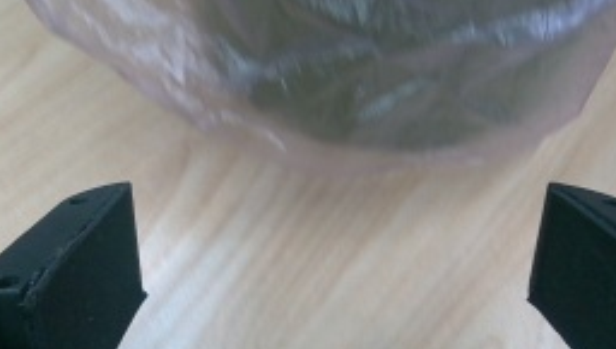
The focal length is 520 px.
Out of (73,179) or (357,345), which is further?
(73,179)

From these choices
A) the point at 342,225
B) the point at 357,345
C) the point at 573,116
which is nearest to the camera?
the point at 357,345

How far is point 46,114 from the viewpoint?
0.698 feet

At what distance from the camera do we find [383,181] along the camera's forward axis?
0.187 metres

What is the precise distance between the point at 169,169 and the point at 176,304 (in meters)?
0.055

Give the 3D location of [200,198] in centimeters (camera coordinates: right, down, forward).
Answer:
(-3.8, 0.9, 18.3)

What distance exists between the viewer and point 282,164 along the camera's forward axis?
0.193 m

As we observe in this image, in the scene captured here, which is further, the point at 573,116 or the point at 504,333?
the point at 573,116

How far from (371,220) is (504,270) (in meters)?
0.045

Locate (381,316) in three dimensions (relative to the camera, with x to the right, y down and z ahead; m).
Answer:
(0.022, 0.043, 0.155)

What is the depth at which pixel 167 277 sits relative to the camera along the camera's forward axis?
0.164m

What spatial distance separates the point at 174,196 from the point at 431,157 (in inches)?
3.64

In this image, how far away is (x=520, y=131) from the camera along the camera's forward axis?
0.189 meters

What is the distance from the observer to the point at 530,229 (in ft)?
0.569

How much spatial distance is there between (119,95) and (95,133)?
0.022 meters

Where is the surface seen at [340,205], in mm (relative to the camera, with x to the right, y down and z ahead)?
(11, 11, 180)

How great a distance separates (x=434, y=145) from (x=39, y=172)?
5.70 inches

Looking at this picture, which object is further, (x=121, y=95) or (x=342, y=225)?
(x=121, y=95)

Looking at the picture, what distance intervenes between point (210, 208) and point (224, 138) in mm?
33

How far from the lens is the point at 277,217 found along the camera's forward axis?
0.584 feet

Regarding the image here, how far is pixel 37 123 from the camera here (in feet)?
0.685

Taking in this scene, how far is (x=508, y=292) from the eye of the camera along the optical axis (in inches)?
6.27

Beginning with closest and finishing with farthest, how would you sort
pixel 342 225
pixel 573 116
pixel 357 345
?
1. pixel 357 345
2. pixel 342 225
3. pixel 573 116
